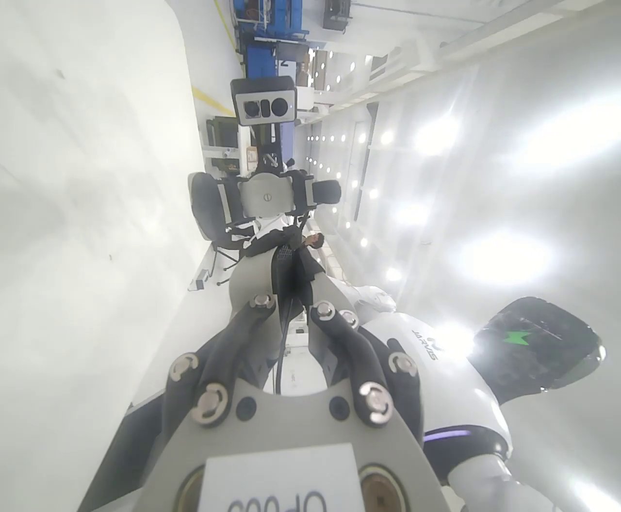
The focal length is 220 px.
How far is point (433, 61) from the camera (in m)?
3.982
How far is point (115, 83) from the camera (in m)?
0.315
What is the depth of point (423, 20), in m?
3.783
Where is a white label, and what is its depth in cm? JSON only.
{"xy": [316, 479], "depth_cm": 4.4}
